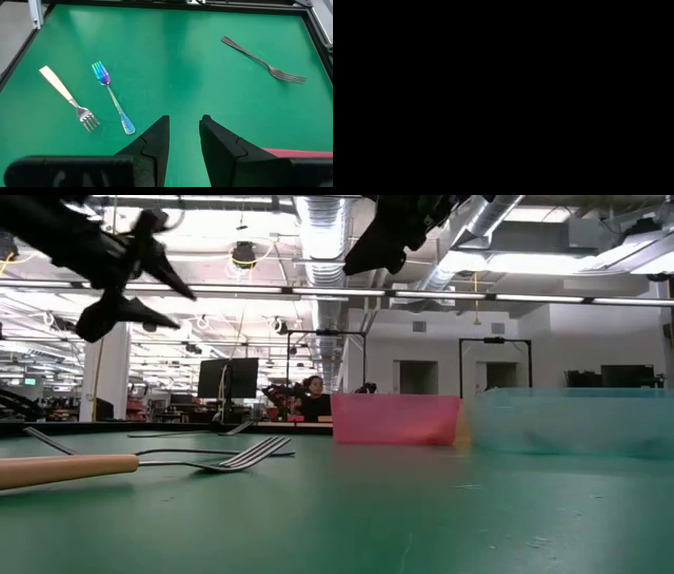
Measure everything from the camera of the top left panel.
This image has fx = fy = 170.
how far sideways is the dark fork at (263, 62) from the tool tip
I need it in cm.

21.1 cm to the right.

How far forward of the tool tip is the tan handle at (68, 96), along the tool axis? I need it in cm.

23.0 cm.

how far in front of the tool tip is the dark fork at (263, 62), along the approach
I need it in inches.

12.1 in.

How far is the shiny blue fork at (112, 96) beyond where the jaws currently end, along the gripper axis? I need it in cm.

23.5 cm.

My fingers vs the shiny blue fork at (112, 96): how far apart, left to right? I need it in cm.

13.0 cm to the left.

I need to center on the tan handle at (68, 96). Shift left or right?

Left.

